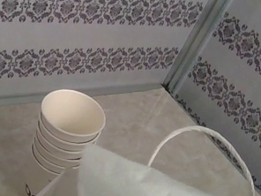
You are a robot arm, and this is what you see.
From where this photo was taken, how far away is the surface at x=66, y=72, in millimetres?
about 789 millimetres
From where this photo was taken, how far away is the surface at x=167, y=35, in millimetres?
about 895 millimetres
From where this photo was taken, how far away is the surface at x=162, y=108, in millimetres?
about 898 millimetres
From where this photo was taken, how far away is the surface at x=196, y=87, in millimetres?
about 983 millimetres
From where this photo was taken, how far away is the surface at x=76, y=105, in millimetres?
about 493 millimetres
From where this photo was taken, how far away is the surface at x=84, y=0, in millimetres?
about 681 millimetres
